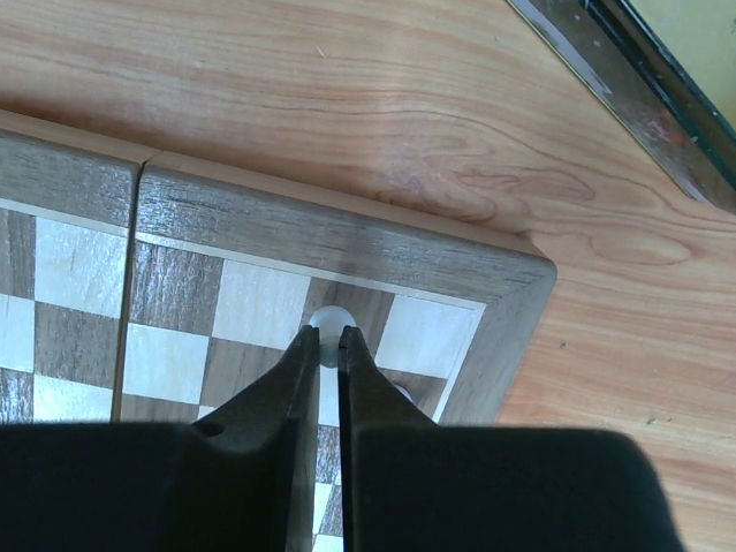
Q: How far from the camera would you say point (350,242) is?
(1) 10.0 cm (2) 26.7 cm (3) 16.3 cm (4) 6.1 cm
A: 3
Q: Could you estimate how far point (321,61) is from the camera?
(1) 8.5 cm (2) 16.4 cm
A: 2
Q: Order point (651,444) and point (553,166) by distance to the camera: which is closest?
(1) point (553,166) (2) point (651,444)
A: 1
